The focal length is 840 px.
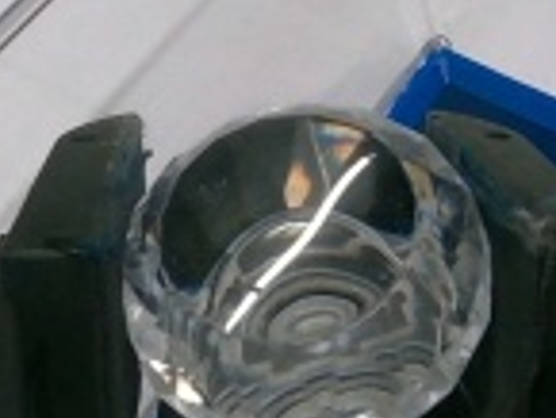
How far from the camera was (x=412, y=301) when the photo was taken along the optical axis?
0.274 ft

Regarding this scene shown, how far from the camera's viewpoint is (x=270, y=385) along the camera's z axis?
0.08m

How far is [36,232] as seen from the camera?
80 millimetres

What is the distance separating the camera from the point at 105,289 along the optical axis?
0.260 ft

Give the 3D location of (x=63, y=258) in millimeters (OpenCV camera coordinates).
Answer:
(-20, 5, 77)

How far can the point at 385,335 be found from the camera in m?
0.08

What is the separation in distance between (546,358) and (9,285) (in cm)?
5.3

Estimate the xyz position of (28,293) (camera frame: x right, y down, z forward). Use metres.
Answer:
(-0.024, 0.008, 0.078)

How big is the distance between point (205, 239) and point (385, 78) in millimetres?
157

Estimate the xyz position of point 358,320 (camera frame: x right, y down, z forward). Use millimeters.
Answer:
(8, 11, 83)

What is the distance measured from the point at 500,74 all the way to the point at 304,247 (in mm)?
145

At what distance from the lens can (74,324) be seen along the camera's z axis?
0.08m

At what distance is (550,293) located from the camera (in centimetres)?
7.9

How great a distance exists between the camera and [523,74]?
0.23 m

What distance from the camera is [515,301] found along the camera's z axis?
0.08m
